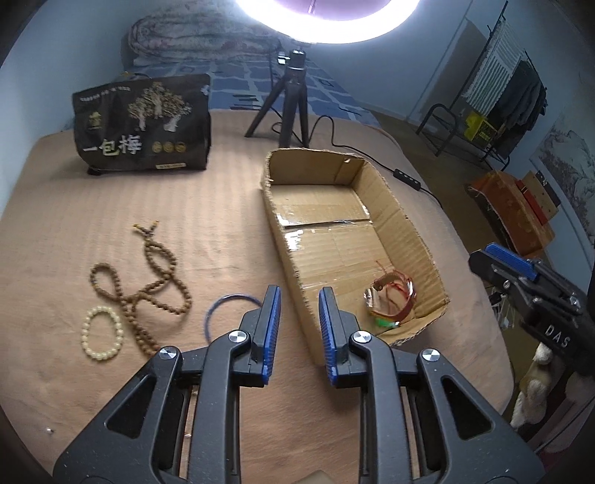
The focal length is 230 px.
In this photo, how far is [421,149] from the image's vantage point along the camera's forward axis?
150.4 cm

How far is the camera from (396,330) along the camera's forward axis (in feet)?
0.748

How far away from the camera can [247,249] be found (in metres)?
0.267

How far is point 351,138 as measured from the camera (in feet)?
1.683

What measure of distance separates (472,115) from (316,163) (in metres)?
2.109

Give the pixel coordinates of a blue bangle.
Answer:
(223, 308)

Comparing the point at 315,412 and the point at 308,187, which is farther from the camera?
the point at 308,187

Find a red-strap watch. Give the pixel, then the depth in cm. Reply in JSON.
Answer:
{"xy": [391, 298], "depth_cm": 26.9}

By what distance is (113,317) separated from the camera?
0.171 m

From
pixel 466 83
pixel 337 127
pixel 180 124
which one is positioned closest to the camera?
pixel 180 124

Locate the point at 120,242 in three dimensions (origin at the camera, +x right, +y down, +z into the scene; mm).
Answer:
(-220, 9, 220)

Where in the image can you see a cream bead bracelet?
(102,333)

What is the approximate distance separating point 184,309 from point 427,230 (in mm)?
409

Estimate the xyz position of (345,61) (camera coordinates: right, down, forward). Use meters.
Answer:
(0.339, -1.254, 1.287)

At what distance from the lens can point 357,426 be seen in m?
0.174

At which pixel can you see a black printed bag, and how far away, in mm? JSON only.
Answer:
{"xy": [143, 126], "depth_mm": 242}

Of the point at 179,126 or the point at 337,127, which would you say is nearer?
the point at 179,126

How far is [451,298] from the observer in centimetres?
30.7

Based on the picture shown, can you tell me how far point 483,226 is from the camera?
3.799ft

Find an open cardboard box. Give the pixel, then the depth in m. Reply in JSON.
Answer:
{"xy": [275, 219], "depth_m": 0.239}

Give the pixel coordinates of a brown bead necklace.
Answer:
(163, 277)

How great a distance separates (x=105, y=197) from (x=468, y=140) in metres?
2.347

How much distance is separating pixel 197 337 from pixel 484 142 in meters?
2.541
